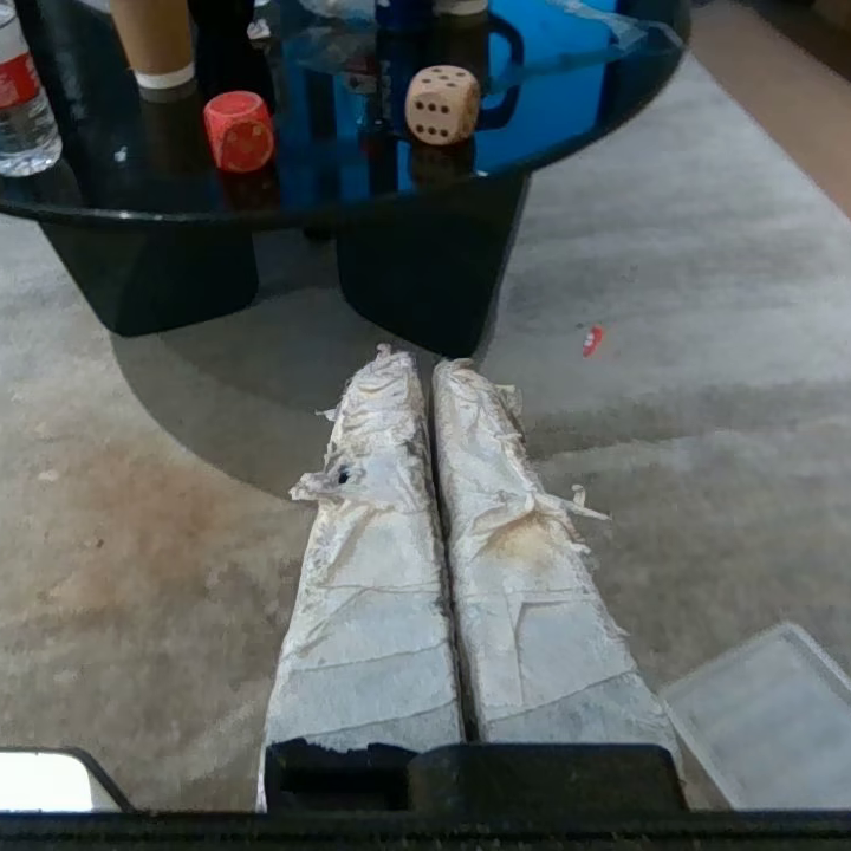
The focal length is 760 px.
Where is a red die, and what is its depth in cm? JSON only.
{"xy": [238, 119], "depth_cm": 61.1}
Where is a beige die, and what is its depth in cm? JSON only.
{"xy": [442, 108], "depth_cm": 63.3}
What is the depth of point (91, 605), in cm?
86.1
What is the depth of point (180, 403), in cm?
106.8
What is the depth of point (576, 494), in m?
0.905
